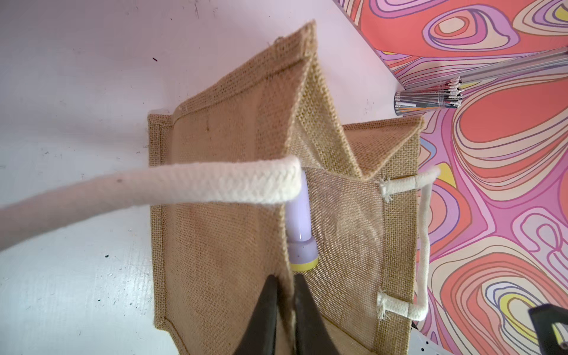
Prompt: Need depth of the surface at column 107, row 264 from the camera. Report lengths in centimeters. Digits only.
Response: 21.6

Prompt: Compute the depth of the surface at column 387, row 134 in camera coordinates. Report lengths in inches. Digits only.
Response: 6.3

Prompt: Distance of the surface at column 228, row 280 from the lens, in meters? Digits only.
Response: 0.132

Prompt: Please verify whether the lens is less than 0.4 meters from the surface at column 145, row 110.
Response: yes

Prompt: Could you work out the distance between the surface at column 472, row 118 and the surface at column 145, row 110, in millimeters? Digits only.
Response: 931

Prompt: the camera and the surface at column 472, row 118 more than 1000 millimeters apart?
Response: no

